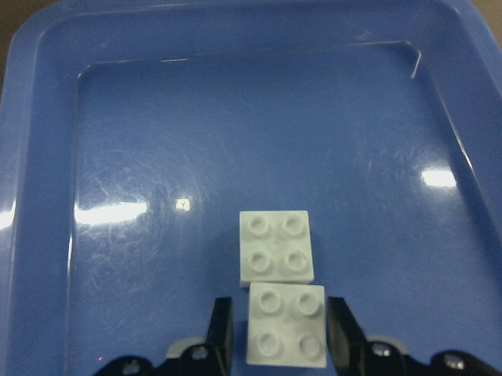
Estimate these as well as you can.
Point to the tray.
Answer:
(195,141)
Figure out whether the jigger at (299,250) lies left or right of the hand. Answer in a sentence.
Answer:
The camera can't see the jigger from here.
